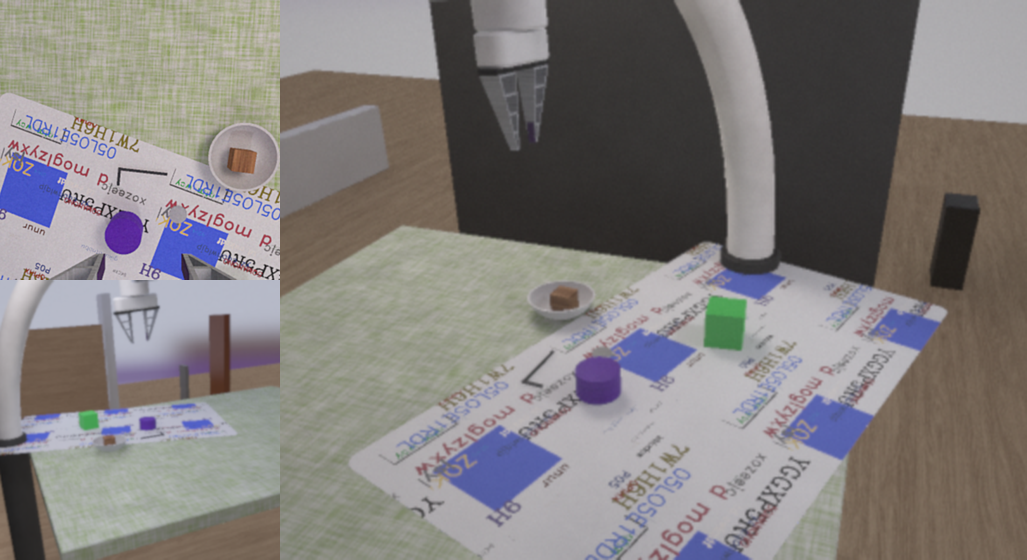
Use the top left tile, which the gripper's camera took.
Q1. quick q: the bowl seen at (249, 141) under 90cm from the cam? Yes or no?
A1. Yes

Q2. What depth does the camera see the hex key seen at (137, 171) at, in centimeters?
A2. 39.0cm

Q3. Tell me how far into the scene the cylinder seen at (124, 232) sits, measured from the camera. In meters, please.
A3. 0.372m

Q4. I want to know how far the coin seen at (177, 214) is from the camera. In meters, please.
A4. 0.391m

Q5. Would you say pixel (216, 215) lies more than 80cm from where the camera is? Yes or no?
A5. No

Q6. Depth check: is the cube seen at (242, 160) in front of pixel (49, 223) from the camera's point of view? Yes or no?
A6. Yes

